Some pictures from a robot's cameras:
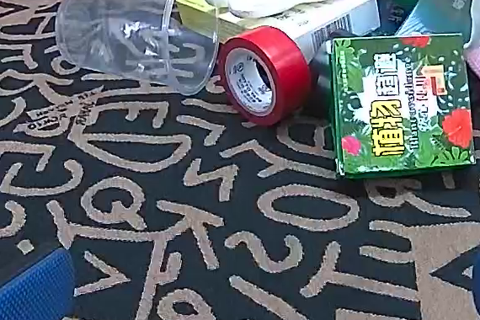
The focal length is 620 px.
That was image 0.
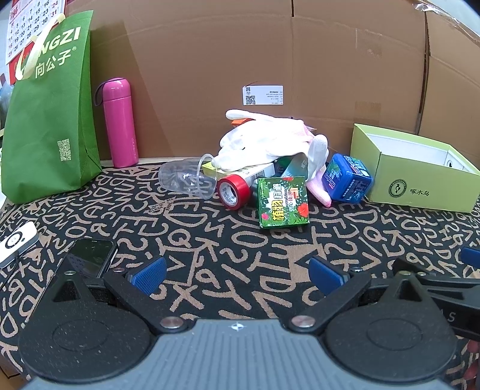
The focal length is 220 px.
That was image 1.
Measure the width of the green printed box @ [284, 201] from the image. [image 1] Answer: It's about 2.3 inches across.
